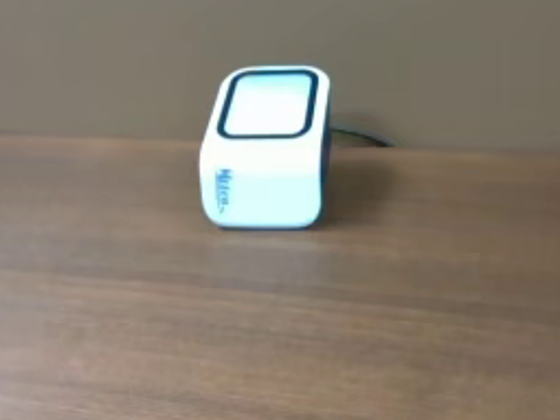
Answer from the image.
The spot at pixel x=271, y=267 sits 19.1 inches from the camera.
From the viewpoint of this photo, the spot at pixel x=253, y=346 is 16.3 inches away.
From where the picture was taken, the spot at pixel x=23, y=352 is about 16.9 inches away.
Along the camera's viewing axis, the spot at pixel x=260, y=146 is 20.2 inches out.
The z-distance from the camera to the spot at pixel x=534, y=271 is 17.7 inches.
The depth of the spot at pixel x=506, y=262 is 18.2 inches.
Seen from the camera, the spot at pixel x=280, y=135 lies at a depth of 20.4 inches.
